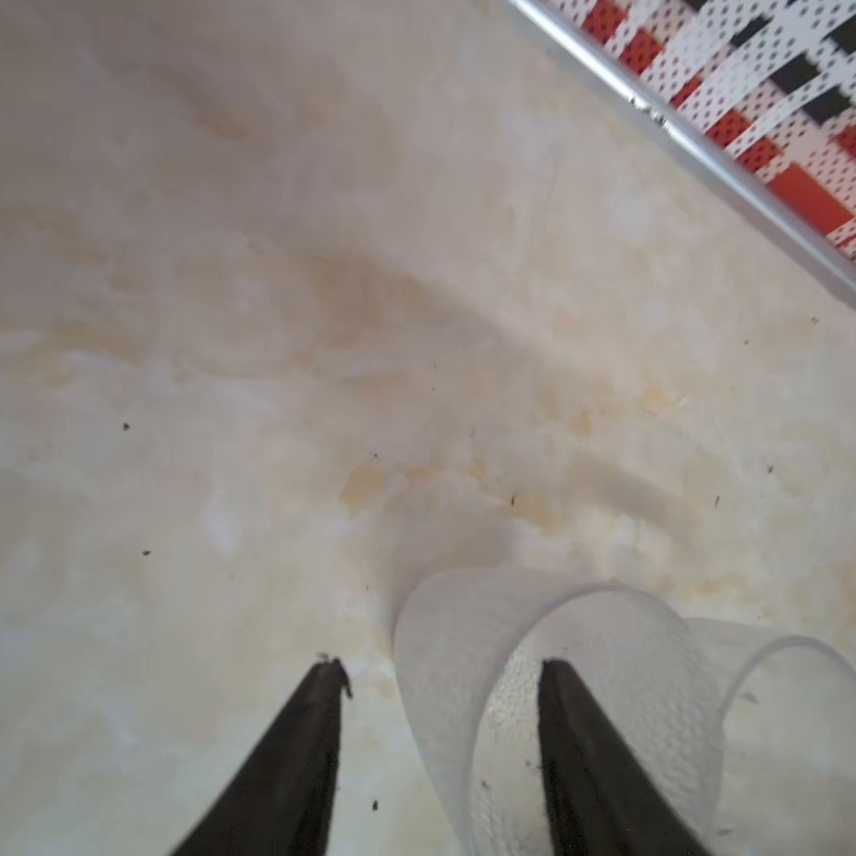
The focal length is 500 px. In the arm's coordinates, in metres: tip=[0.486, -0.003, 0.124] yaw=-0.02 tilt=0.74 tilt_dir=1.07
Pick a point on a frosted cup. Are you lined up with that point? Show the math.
Frosted cup: pixel (707, 691)
Going straight down, the gripper lands at: (328, 594)
Gap right in the image ≈ 0.084 m
Gap up in the image ≈ -0.014 m
Image right, in the arm's axes = (cos(yaw), sin(yaw)) = (cos(-0.02), sin(-0.02)) = (1.000, -0.020)
Image up, in the arm's axes = (-sin(yaw), cos(yaw)) = (0.020, 1.000)
Move = gap right × image right + gap up × image up = 0.084 × (1.000, -0.020) + (-0.014) × (0.020, 1.000) = (0.084, -0.016) m
New position = tip + move = (0.486, -0.003) + (0.084, -0.016) = (0.570, -0.019) m
Distance to move = √(0.084² + (-0.016)²) = 0.086 m
Lined up (within 0.02 m)? 0.086 ≥ 0.02, so no
